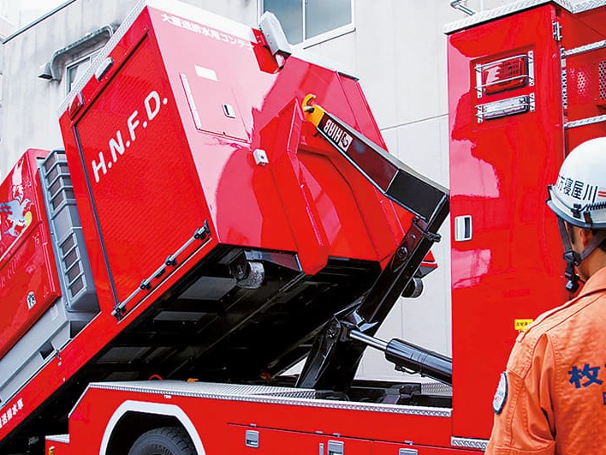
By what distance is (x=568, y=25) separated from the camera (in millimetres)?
3634

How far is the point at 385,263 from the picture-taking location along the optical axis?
548 centimetres

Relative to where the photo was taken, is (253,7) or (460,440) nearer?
(460,440)

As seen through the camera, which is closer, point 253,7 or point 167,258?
point 167,258

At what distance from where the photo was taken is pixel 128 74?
5.52 m

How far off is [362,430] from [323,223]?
59.5 inches

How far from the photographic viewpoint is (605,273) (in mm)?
1924

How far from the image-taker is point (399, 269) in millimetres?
5029

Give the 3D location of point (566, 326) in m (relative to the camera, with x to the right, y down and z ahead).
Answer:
(0.60, 0.22, 1.89)

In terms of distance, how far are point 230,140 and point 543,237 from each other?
7.40 feet

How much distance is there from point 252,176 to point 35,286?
2.21 m

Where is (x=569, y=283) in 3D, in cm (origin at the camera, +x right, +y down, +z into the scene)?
(104, 22, 324)

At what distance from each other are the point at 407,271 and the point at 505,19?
1774 mm

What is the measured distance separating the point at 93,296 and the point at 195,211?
1463 mm

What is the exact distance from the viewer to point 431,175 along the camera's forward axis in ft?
30.9

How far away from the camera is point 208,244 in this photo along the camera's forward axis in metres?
4.77

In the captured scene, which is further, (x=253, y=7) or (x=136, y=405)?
(x=253, y=7)

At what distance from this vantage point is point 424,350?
462 centimetres

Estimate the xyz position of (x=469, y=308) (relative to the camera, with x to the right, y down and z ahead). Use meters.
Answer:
(0.72, 0.35, 3.62)

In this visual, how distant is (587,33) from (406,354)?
1.95 m

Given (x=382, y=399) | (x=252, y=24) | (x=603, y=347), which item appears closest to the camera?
(x=603, y=347)

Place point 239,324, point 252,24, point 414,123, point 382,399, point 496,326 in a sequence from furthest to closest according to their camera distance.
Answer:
1. point 252,24
2. point 414,123
3. point 239,324
4. point 382,399
5. point 496,326

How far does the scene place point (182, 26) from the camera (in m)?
5.41
